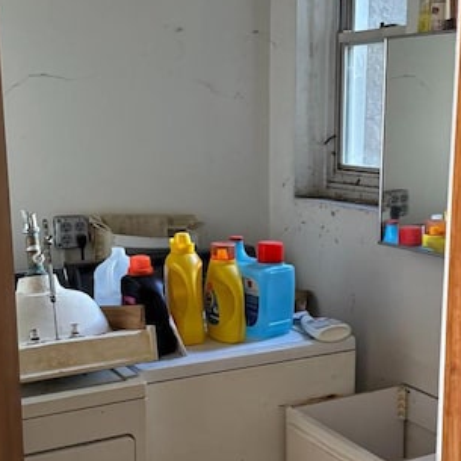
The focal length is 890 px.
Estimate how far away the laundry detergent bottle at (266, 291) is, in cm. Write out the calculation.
Endpoints: (262, 241), (273, 338)
Actual size: about 26.5 cm
Size in pixels = sqrt((273 - 262)^2 + (338 - 241)^2) = 98 px
Distance = focal length * actual size / size in pixels = 890 * 26.5 / 98 = 240.7 cm
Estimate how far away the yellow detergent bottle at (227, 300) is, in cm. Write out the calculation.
Endpoints: (221, 242), (227, 345)
Actual size: about 27.4 cm
Size in pixels = sqrt((227 - 221)^2 + (345 - 242)^2) = 103 px
Distance = focal length * actual size / size in pixels = 890 * 27.4 / 103 = 236.8 cm
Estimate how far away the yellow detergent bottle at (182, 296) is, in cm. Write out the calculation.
Endpoints: (180, 231), (187, 348)
Actual size: about 30.9 cm
Size in pixels = sqrt((187 - 180)^2 + (348 - 231)^2) = 117 px
Distance = focal length * actual size / size in pixels = 890 * 30.9 / 117 = 235.1 cm
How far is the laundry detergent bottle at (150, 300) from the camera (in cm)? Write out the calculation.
Endpoints: (130, 256), (161, 358)
Actual size: about 27.1 cm
Size in pixels = sqrt((161 - 130)^2 + (358 - 256)^2) = 107 px
Distance = focal length * actual size / size in pixels = 890 * 27.1 / 107 = 225.4 cm
